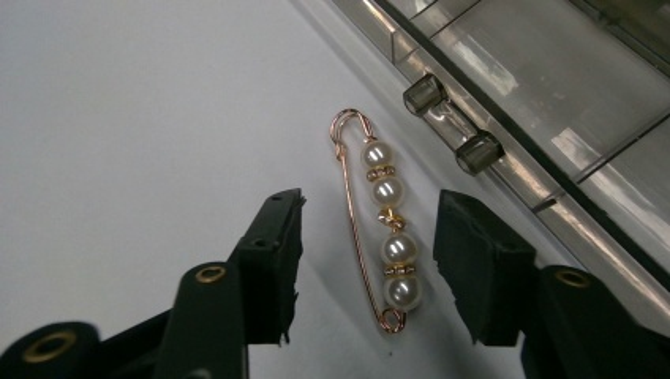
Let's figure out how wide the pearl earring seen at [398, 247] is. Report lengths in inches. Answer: 0.7 in
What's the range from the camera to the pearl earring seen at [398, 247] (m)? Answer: Roughly 0.108 m from the viewpoint.
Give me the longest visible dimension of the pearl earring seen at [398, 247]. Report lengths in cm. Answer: Maybe 7.7 cm.
